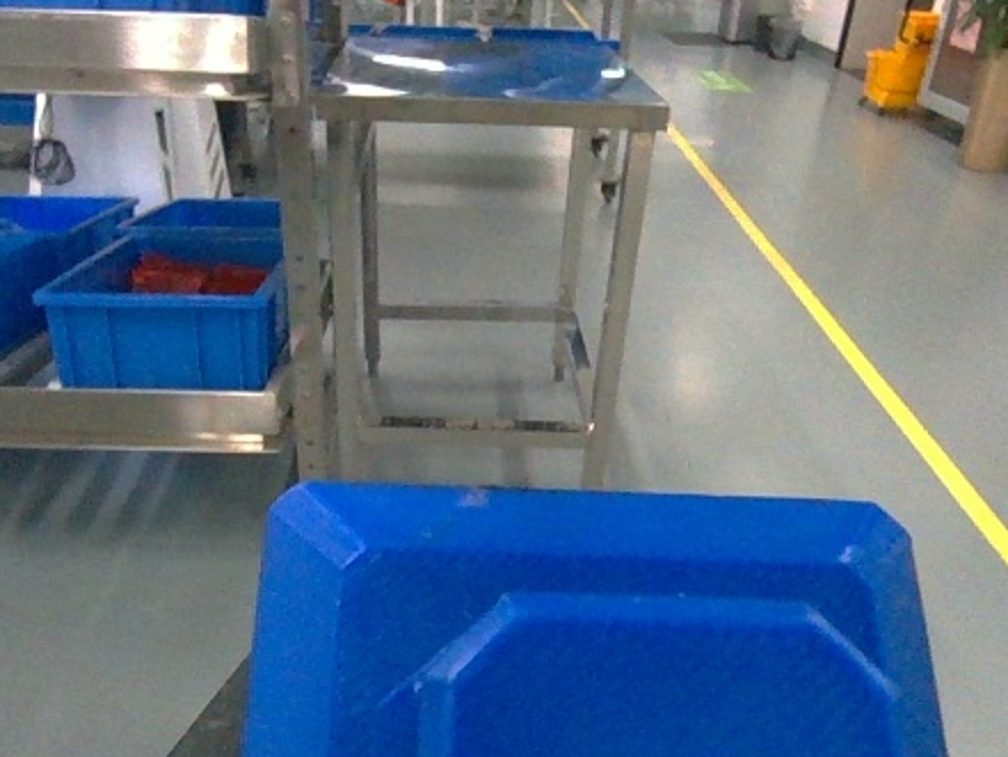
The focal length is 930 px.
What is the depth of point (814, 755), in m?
0.063
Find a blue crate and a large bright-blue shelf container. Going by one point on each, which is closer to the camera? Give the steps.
Blue crate: pixel (120, 337), depth ≈ 144.8 cm
Large bright-blue shelf container: pixel (561, 726), depth ≈ 6.2 cm
Comparison: 6.2 < 144.8
Closer to the camera: large bright-blue shelf container
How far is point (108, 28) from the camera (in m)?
1.167
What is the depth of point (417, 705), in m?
0.061
